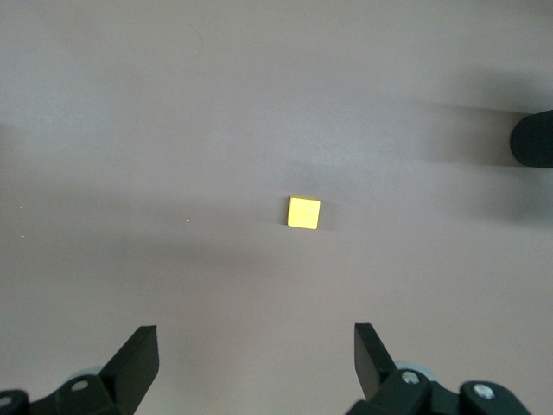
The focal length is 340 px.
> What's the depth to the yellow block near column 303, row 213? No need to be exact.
57 centimeters
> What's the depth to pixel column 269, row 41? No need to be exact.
59 centimeters
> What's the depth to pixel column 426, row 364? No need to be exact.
65 centimeters
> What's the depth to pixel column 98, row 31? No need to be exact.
58 centimeters
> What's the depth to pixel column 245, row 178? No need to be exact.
61 centimeters
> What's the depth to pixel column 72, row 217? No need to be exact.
62 centimeters
